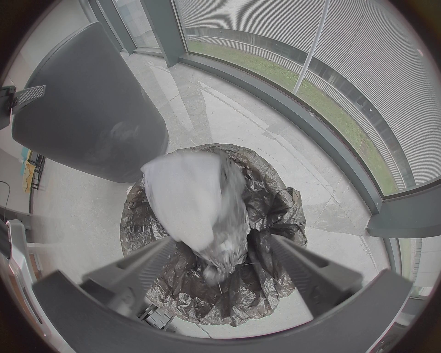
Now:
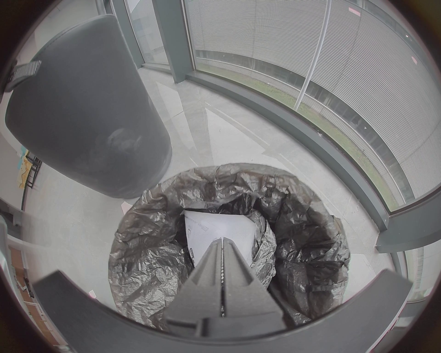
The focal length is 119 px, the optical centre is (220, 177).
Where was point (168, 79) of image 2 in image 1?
[161, 63]
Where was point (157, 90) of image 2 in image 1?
[151, 76]
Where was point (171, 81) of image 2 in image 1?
[165, 65]
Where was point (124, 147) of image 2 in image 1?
[125, 138]
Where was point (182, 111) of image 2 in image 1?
[176, 96]
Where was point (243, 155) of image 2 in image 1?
[235, 135]
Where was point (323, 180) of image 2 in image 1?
[314, 160]
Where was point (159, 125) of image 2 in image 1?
[154, 113]
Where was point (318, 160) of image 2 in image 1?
[310, 140]
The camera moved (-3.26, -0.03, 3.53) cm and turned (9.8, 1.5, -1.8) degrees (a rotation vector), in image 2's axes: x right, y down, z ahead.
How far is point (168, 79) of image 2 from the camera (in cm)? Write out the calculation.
Match in image 1: (161, 63)
Lens distortion: too large to triangulate
Depth by eye ≈ 73.5 cm
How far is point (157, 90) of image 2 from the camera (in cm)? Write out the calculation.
Match in image 1: (151, 76)
Lens distortion: too large to triangulate
Depth by eye ≈ 66.4 cm
